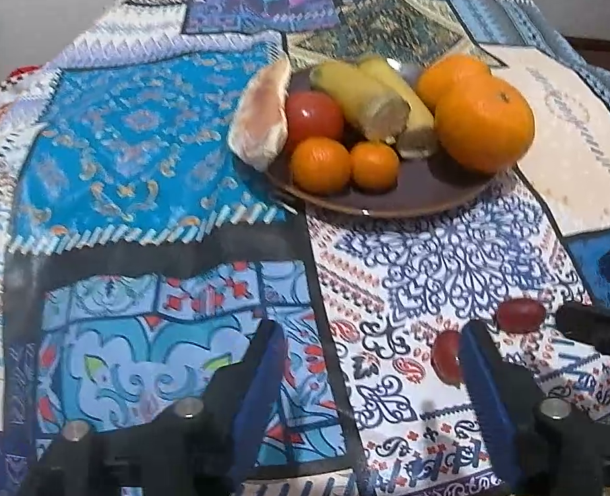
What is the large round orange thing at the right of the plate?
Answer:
It looks like an orange.
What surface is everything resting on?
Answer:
A colourful patchwork cloth
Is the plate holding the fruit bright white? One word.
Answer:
No.
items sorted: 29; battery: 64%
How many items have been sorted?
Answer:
29 items
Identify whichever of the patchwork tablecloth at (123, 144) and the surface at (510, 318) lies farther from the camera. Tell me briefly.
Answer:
The patchwork tablecloth at (123, 144).
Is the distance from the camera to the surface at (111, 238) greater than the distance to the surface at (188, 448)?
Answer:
yes
